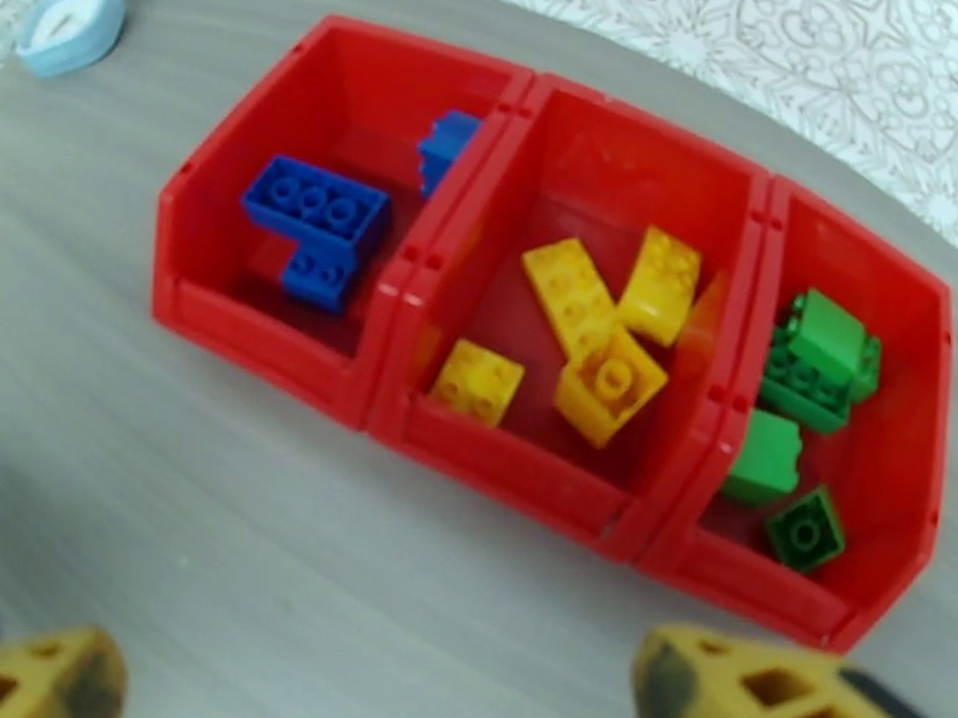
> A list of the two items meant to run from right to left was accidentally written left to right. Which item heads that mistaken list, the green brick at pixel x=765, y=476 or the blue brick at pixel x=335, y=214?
The blue brick
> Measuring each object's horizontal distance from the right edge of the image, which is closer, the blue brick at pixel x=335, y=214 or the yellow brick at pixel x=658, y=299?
The yellow brick
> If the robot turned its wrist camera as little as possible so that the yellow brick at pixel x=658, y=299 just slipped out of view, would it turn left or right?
Left
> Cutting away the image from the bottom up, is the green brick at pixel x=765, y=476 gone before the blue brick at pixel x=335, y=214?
Yes
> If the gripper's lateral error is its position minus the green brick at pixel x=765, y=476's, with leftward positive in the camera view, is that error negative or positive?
Positive
